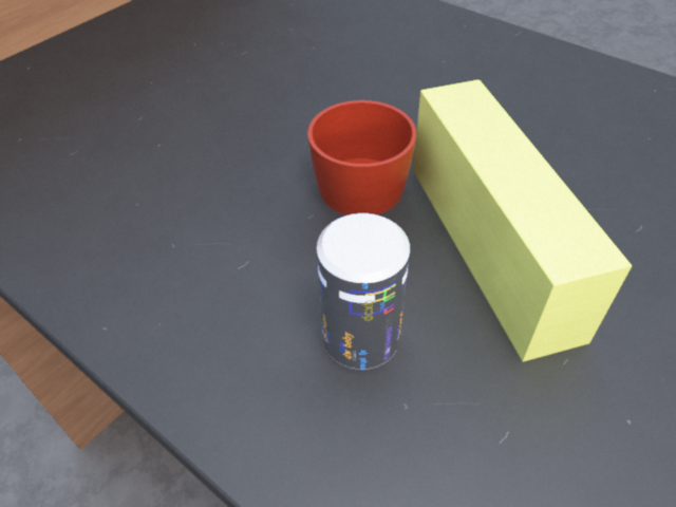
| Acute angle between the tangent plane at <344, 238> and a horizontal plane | 0 deg |
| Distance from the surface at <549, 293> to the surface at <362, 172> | 21.1 centimetres |
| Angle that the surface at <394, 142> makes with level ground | 83 deg |
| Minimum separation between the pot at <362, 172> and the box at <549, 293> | 1.0 centimetres |
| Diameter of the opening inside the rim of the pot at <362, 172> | 9.9 centimetres |
